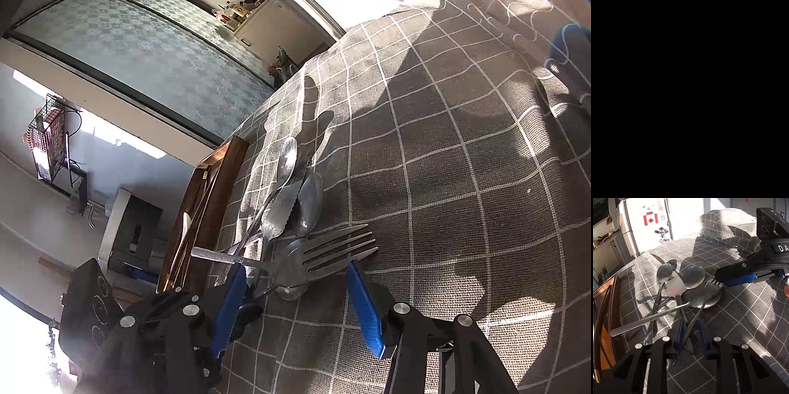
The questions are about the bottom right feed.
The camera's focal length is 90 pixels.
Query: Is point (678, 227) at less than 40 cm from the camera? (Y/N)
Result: N
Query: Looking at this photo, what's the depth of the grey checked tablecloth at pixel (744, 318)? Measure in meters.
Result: Roughly 0.126 m from the viewpoint.
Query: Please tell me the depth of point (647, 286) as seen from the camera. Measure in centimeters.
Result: That's 18.9 cm.
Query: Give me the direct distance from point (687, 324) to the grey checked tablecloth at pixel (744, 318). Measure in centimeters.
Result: It's about 9.2 cm.
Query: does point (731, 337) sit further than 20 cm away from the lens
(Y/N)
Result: N
